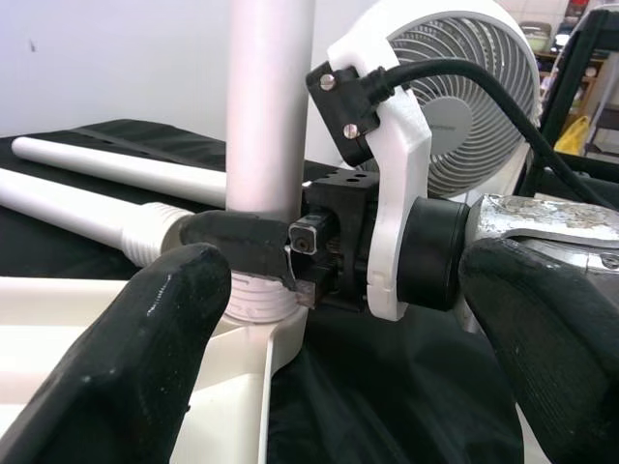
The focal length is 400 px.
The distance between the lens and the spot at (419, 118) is 154 mm.
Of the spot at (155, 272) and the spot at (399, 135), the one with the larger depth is the spot at (399, 135).
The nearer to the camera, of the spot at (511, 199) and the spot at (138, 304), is the spot at (138, 304).
